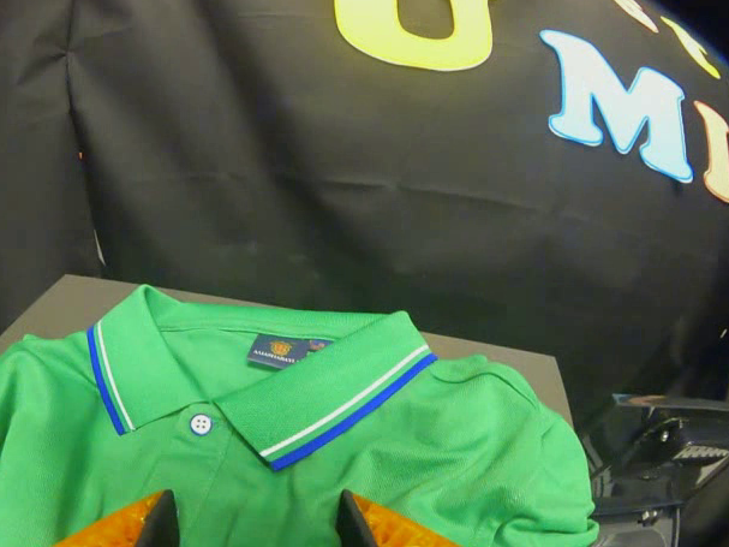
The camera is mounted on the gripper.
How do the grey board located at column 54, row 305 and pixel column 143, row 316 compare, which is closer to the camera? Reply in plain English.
Checking the grey board located at column 54, row 305 against pixel column 143, row 316, the one with less depth is pixel column 143, row 316.
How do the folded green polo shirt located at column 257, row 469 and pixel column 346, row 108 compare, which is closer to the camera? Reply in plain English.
Checking the folded green polo shirt located at column 257, row 469 against pixel column 346, row 108, the one with less depth is the folded green polo shirt located at column 257, row 469.
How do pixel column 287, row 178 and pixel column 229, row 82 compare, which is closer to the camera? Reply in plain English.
Checking pixel column 287, row 178 against pixel column 229, row 82, the one with less depth is pixel column 229, row 82.
